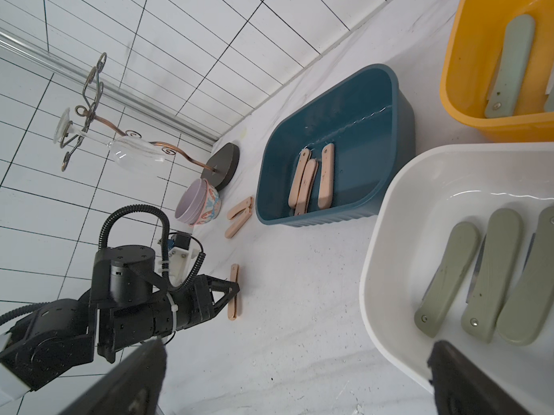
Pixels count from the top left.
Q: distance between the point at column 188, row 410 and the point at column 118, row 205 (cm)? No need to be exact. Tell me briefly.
That's roughly 52 cm.
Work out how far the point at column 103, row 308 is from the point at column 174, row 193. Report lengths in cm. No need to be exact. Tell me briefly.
Around 55 cm, point to point.
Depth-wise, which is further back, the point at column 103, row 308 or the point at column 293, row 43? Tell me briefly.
The point at column 293, row 43, by depth.
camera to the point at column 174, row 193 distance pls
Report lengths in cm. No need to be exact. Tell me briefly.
88 cm or so.
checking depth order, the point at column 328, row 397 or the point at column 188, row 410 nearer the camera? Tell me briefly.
It looks like the point at column 328, row 397 is nearer.
